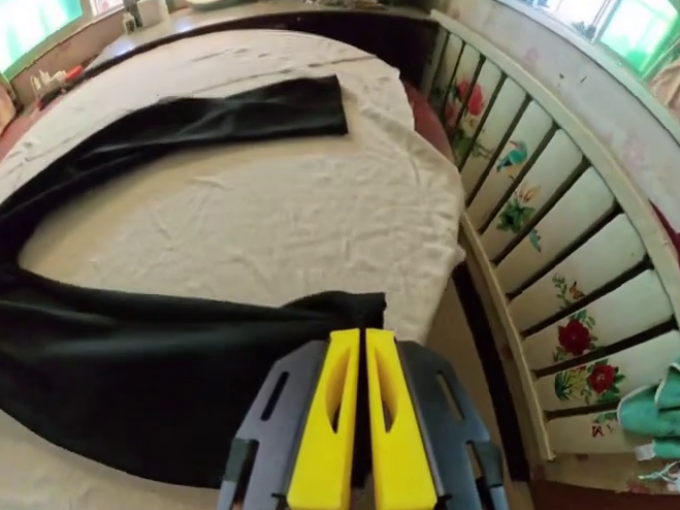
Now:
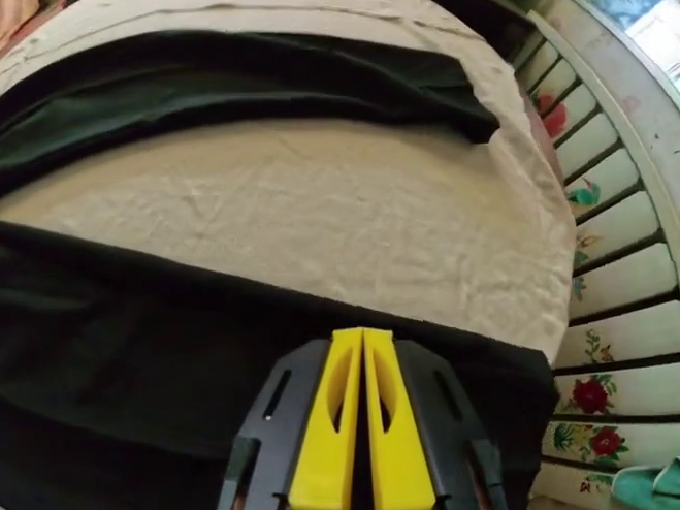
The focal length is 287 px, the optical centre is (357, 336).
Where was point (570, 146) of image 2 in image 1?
[492, 117]
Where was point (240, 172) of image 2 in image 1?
[190, 209]
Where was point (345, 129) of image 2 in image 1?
[253, 165]
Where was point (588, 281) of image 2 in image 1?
[541, 230]
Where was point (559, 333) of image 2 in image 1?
[446, 256]
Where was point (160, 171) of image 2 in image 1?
[144, 220]
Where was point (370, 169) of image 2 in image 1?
[270, 185]
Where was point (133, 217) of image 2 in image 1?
[132, 248]
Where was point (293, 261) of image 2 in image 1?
[223, 250]
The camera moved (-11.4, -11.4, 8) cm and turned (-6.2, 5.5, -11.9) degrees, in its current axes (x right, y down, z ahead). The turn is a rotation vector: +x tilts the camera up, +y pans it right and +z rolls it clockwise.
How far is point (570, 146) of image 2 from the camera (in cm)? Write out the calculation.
In image 1: (492, 117)
Lens distortion: too large to triangulate
Depth by eye ≈ 59.0 cm
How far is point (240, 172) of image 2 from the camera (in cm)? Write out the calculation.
In image 1: (190, 209)
Lens distortion: too large to triangulate
Depth by eye ≈ 20.5 cm
